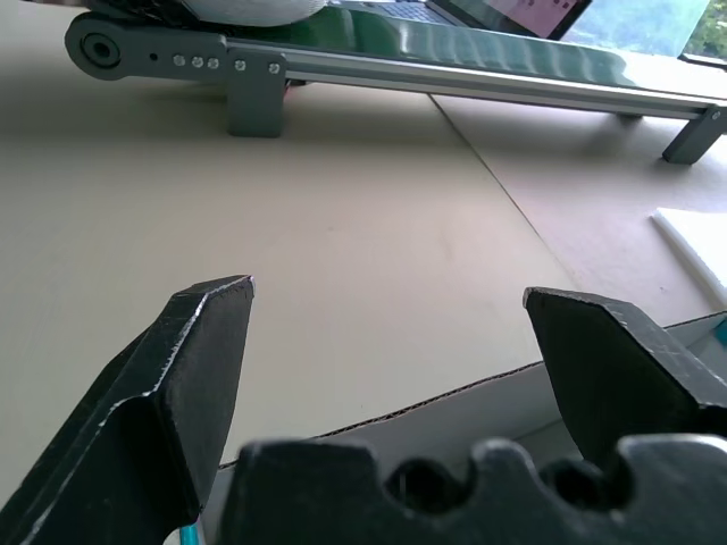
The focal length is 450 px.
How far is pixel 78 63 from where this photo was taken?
0.27m

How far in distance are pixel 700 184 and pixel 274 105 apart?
45.1cm

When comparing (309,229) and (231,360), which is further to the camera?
(309,229)

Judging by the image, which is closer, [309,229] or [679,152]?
[309,229]

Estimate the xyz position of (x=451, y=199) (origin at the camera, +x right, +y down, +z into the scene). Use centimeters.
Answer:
(7.6, -5.8, 36.3)

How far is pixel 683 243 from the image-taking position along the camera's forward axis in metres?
0.37

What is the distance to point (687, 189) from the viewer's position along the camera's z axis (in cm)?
45.9

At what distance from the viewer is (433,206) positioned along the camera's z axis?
0.35 metres

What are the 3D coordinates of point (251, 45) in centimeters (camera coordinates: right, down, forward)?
(-6.8, -14.6, 28.9)

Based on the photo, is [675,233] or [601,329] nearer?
[601,329]

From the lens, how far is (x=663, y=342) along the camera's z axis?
68 mm

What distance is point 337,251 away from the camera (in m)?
0.29

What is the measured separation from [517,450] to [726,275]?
40.0 centimetres

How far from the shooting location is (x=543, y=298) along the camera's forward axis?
0.10 metres

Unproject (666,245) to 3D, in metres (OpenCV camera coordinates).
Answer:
(0.261, -0.021, 0.376)

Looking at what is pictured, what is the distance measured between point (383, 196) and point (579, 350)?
0.894 ft

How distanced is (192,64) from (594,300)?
11.13 inches

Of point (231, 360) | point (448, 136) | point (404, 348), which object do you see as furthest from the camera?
point (448, 136)

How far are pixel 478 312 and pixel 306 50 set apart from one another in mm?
206

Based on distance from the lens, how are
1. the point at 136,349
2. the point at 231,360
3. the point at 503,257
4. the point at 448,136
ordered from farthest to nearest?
the point at 448,136 → the point at 503,257 → the point at 231,360 → the point at 136,349

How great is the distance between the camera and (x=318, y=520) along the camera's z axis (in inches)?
1.67

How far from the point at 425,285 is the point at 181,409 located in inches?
9.30

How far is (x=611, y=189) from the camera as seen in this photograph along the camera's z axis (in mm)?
426
